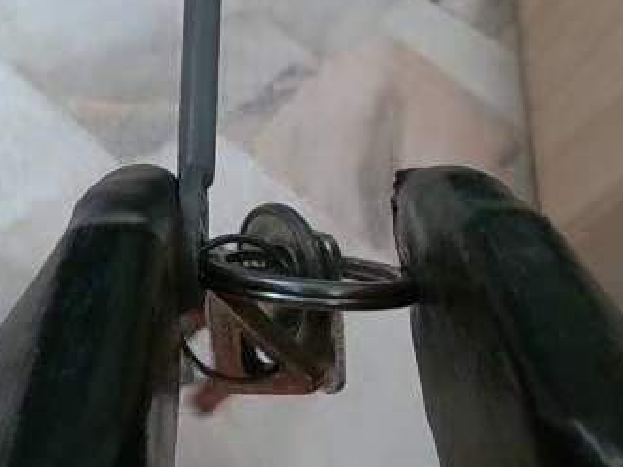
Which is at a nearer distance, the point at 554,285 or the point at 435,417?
the point at 554,285

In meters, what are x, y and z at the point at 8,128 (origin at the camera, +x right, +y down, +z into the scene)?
(-0.376, -0.129, 0.911)

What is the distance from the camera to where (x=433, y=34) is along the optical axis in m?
1.17

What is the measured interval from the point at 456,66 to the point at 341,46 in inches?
7.15

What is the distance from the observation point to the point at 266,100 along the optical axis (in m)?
1.03

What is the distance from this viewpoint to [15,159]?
89.7 cm

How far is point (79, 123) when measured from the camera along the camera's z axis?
940mm

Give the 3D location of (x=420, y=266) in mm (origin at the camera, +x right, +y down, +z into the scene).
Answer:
(13, 4, 90)

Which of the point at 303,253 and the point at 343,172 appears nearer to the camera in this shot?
the point at 303,253

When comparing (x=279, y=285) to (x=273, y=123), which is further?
(x=273, y=123)

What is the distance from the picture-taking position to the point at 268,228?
0.350 feet

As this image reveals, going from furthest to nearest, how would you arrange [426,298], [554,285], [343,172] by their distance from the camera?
[343,172] > [426,298] > [554,285]

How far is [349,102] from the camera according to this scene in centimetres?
106.6

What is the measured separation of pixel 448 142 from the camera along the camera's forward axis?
108.5cm

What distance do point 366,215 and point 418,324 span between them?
0.91 m

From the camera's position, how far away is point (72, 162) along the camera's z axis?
3.003 ft

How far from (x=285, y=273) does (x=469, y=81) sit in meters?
1.10

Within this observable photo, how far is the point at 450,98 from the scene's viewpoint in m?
1.12

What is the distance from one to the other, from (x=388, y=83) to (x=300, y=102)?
0.14m

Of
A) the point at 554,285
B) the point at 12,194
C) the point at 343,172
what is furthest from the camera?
the point at 343,172

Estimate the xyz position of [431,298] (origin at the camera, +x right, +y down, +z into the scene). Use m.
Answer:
(0.013, 0.007, 0.087)

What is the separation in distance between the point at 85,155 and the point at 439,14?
603 mm
